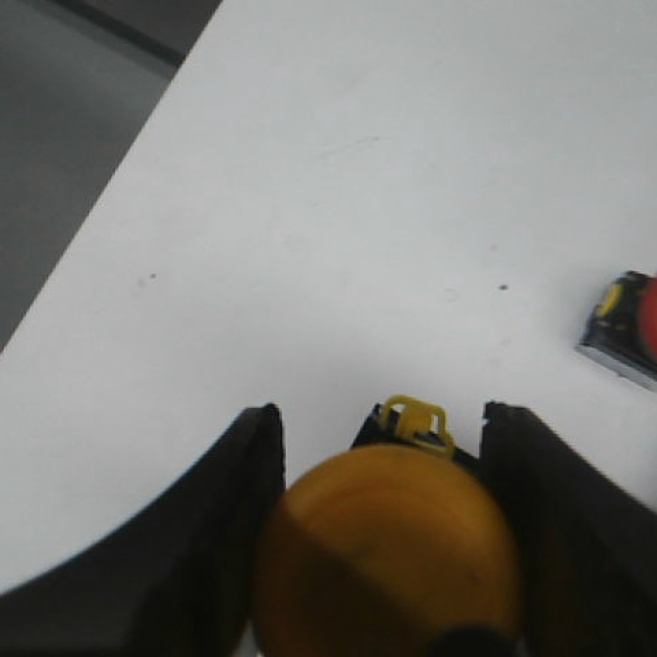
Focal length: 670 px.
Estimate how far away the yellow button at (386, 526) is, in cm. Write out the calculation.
Real size: about 3.3 cm
Endpoints: (270, 526), (508, 526)
Size in pixels = 508 - 270 = 238 px
Depth = focal length * real size / size in pixels = 670 * 3.3 / 238 = 9.3 cm
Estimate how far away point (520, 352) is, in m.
0.264
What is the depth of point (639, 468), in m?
0.256
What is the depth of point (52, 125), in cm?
110.8
